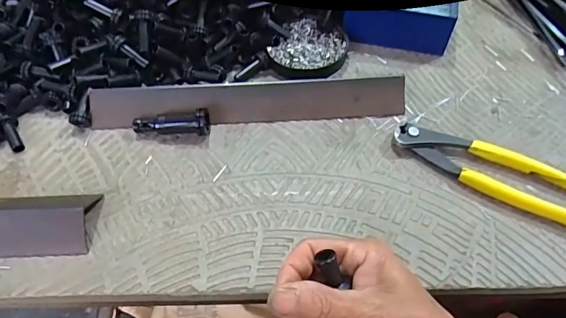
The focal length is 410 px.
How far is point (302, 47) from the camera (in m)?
0.418
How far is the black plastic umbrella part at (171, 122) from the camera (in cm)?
36.4
